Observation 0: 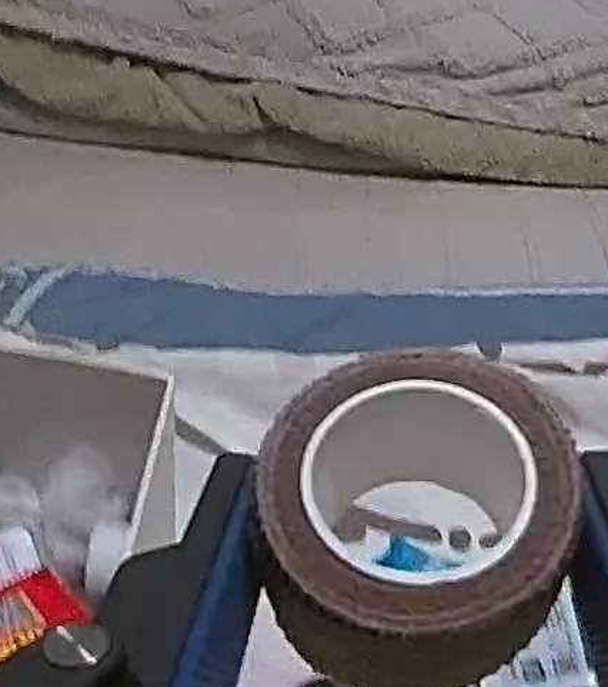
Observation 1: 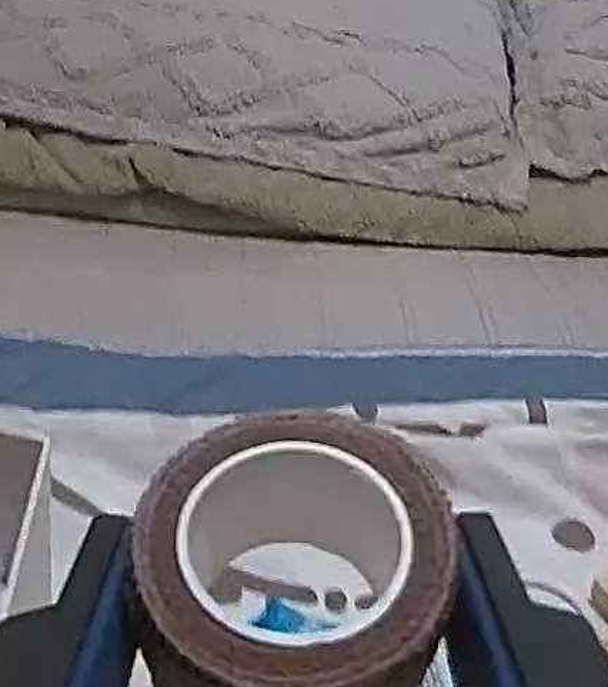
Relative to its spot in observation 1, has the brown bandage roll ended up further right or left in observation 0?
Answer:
Right.
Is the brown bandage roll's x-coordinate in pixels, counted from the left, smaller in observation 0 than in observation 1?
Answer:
No.
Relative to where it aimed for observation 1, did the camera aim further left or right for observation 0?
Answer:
Left.
